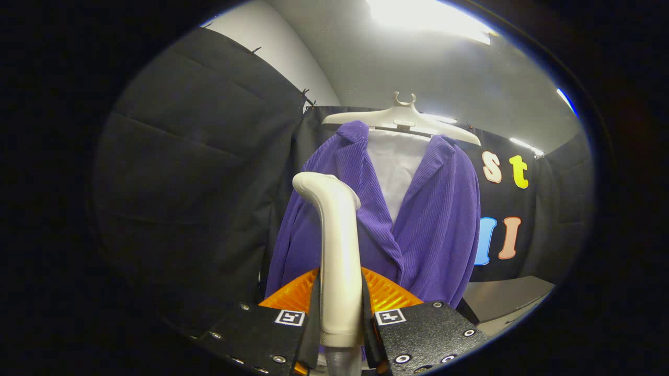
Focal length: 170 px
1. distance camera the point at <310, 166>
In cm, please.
Around 32.9 cm
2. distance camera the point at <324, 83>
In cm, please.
Around 228.9 cm
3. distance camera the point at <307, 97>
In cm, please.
Around 116.9 cm
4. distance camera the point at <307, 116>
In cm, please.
Around 106.7 cm
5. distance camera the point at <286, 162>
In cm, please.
Around 94.1 cm
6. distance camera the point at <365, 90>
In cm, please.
Around 256.4 cm
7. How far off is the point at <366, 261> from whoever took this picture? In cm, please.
Around 24.5 cm
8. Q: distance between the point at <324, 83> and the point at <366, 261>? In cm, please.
Around 306.7 cm
